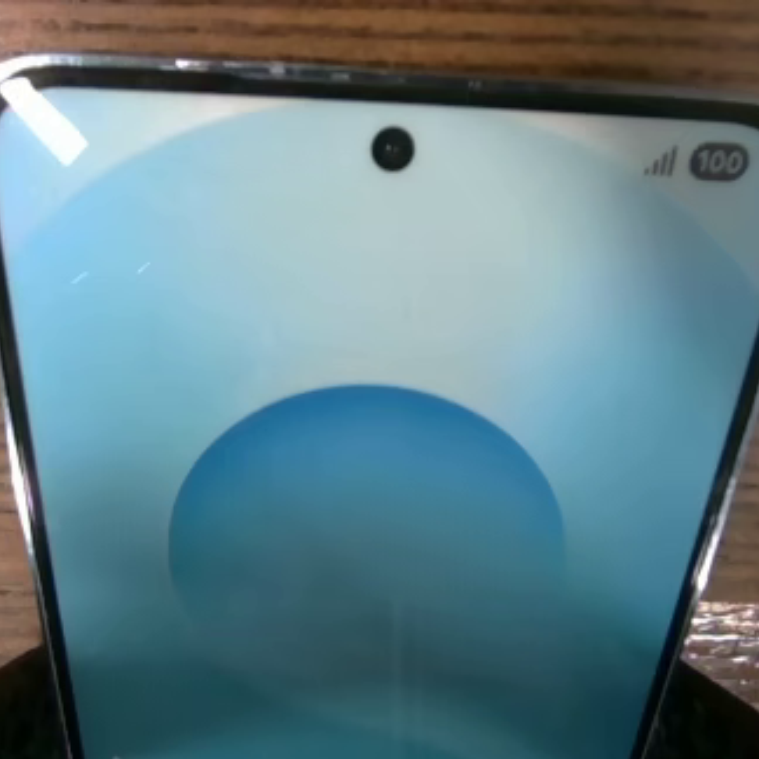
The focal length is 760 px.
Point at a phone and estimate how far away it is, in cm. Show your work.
Location: (390, 301)
Opposite edges: (10, 449), (741, 449)
Size in pixels = 741 − 10 = 731 px
Physical size ≈ 6.9 cm
Distance = focal length × physical size ÷ size in pixels = 760 × 6.9 ÷ 731 = 7.2 cm
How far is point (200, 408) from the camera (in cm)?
7.0
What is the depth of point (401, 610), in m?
0.079
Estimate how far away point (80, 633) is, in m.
0.079
